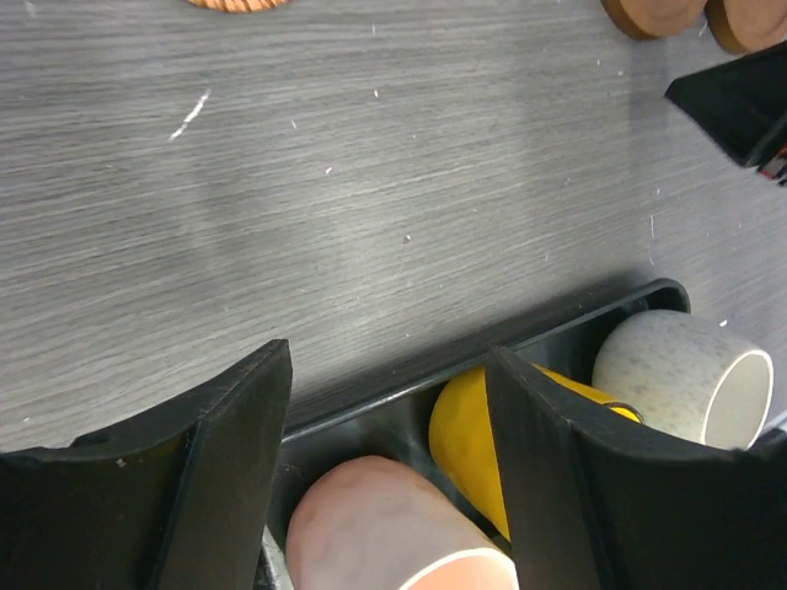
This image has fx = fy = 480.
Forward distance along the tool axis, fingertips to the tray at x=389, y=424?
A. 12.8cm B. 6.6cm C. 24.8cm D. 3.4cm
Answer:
D
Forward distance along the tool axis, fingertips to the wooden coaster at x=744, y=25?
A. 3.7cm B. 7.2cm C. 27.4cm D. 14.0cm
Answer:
C
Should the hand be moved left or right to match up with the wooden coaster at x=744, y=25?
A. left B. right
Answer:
B
